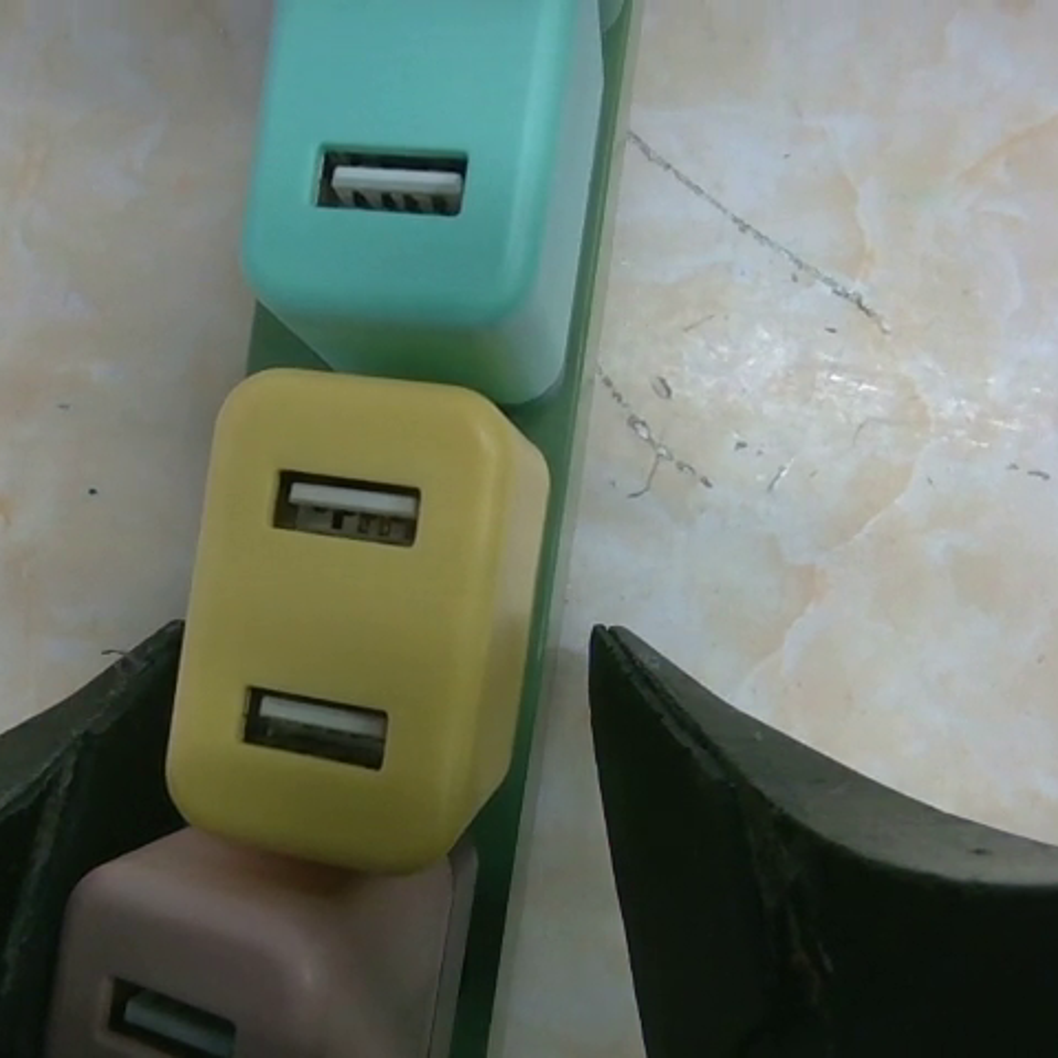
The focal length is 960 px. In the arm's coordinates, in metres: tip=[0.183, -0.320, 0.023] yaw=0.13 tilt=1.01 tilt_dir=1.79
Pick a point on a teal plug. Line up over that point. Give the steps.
Teal plug: pixel (426, 144)
Spot straight below the gripper: (399, 652)
Offset right in the picture ≈ 0.014 m
Offset up in the picture ≈ 0.042 m
Picture right, in the arm's axes = (cos(yaw), sin(yaw)) = (cos(0.13), sin(0.13)) = (0.992, 0.130)
Picture up, in the arm's axes = (-sin(yaw), cos(yaw)) = (-0.130, 0.992)
Move = offset right × picture right + offset up × picture up = 0.014 × (0.992, 0.130) + 0.042 × (-0.130, 0.992) = (0.008, 0.043) m
Target = tip + move = (0.183, -0.320) + (0.008, 0.043) = (0.191, -0.277) m
Distance to move = √(0.008² + 0.043²) = 0.044 m
Lined up already (within 0.02 m)? 0.044 ≥ 0.02, so no
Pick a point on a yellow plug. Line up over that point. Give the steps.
Yellow plug: pixel (373, 508)
Spot straight below the gripper: (399, 652)
Offset right in the picture ≈ 0.009 m (as if seen from straight overhead; perspective puts the point's pixel left of the landing spot)
Offset up in the picture ≈ 0.012 m
Picture right, in the arm's axes = (cos(yaw), sin(yaw)) = (cos(0.13), sin(0.13)) = (0.992, 0.130)
Picture up, in the arm's axes = (-sin(yaw), cos(yaw)) = (-0.130, 0.992)
Move = offset right × picture right + offset up × picture up = 0.009 × (0.992, 0.130) + 0.012 × (-0.130, 0.992) = (0.007, 0.013) m
Target = tip + move = (0.183, -0.320) + (0.007, 0.013) = (0.190, -0.307) m
Distance to move = √(0.007² + 0.013²) = 0.015 m
Lined up already (within 0.02 m)? 0.015 < 0.02, so yes
